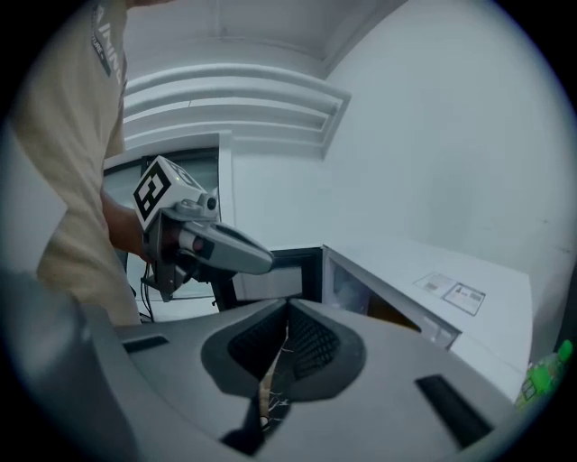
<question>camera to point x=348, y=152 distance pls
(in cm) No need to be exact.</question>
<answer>97 centimetres</answer>
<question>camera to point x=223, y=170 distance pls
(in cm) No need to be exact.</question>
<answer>102 centimetres</answer>
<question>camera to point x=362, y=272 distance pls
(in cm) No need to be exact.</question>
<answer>22 centimetres</answer>
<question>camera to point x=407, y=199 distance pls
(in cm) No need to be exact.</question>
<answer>60 centimetres</answer>
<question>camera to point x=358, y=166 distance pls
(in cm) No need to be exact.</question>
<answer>90 centimetres</answer>
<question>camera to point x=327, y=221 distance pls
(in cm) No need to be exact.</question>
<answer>137 centimetres</answer>
